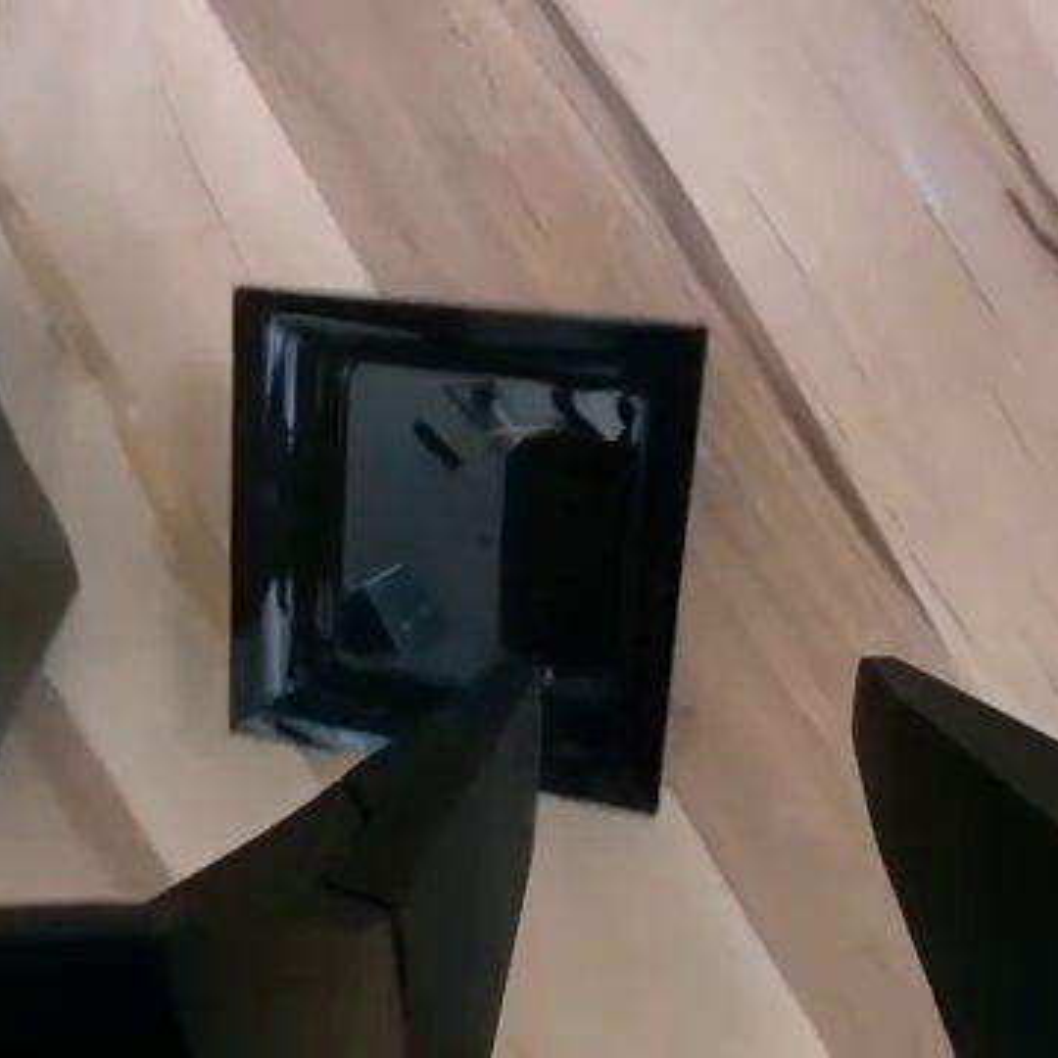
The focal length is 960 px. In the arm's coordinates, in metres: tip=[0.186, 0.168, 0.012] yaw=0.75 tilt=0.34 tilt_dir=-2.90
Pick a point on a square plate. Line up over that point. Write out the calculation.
Square plate: at (456, 545)
Going straight down, the gripper lands at: (752, 631)
Gap right in the image ≈ -0.038 m
Gap up in the image ≈ 0.012 m
Image right, in the arm's axes = (cos(yaw), sin(yaw)) = (cos(0.75), sin(0.75)) = (0.732, 0.682)
Image up, in the arm's axes = (-sin(yaw), cos(yaw)) = (-0.682, 0.732)
Move = gap right × image right + gap up × image up = -0.038 × (0.732, 0.682) + 0.012 × (-0.682, 0.732) = (-0.036, -0.017) m
Target = tip + move = (0.186, 0.168) + (-0.036, -0.017) = (0.150, 0.151) m
Distance to move = √((-0.036)² + (-0.017)²) = 0.040 m
Lined up to begin with (within 0.02 m)? 0.040 ≥ 0.02, so no
